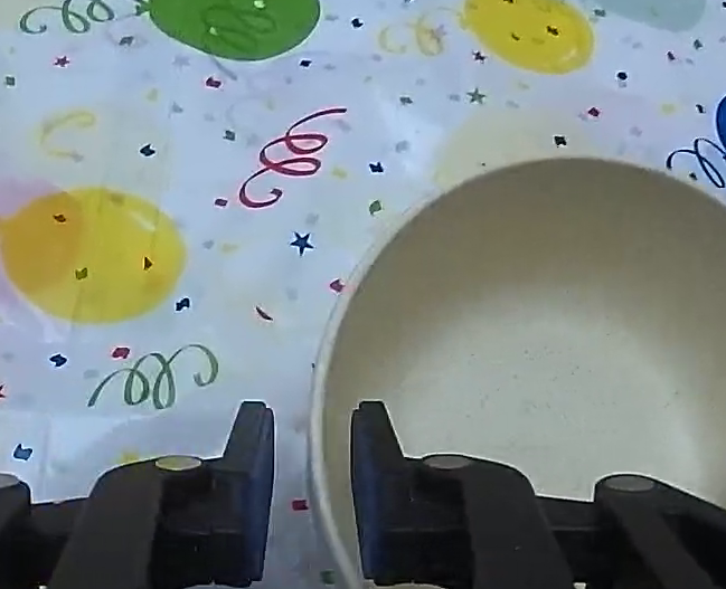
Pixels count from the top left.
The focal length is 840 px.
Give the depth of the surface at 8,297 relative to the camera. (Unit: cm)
I'd estimate 19.6 centimeters.

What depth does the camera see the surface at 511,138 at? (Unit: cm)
Around 23.8 centimeters.

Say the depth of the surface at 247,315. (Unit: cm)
20.4 centimeters from the camera.

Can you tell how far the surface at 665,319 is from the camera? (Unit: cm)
Roughly 18.4 centimeters from the viewpoint.

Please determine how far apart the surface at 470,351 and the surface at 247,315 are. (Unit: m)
The distance is about 0.057 meters.

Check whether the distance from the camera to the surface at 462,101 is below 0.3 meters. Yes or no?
Yes

